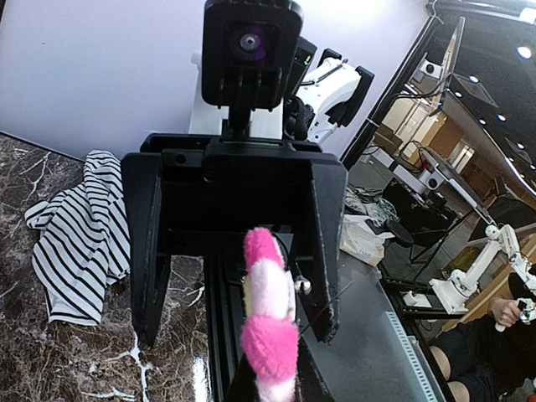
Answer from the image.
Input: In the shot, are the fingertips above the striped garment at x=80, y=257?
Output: No.
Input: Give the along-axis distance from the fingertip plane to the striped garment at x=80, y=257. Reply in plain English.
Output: In the pointing direction, the distance still to close between the jaws and the striped garment at x=80, y=257 is 239 mm.
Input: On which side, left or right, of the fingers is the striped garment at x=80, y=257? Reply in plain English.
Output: Aligning the TCP with the striped garment at x=80, y=257 requires a shift to the left.
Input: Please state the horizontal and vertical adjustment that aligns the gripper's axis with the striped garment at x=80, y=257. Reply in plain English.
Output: Aligning the claw with the striped garment at x=80, y=257 in gripper coordinates takes 285 mm to the left and 145 mm down.
